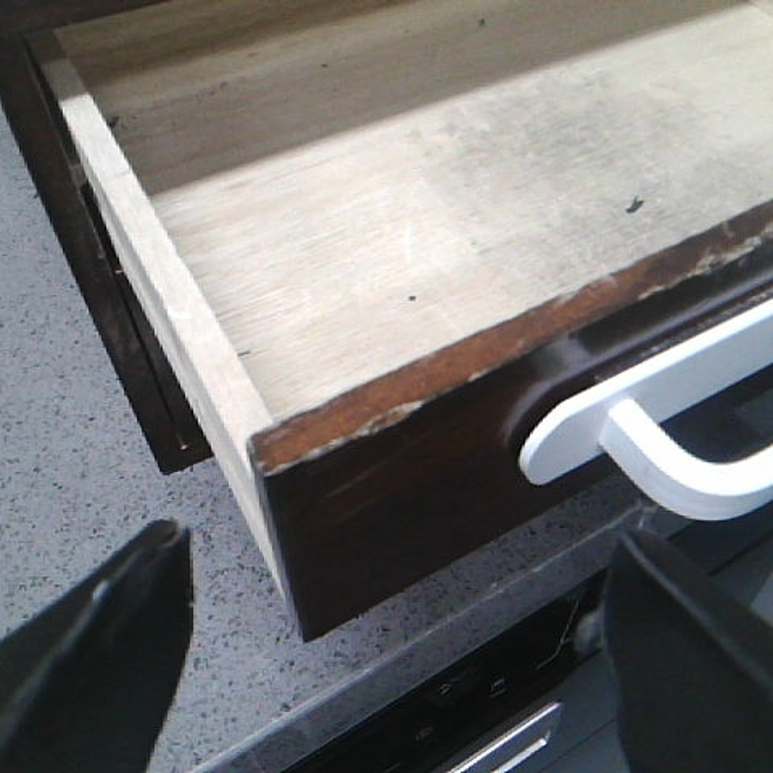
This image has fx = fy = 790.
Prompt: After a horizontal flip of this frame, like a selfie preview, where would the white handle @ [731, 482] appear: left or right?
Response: left

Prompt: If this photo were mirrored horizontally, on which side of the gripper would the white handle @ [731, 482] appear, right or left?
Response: left

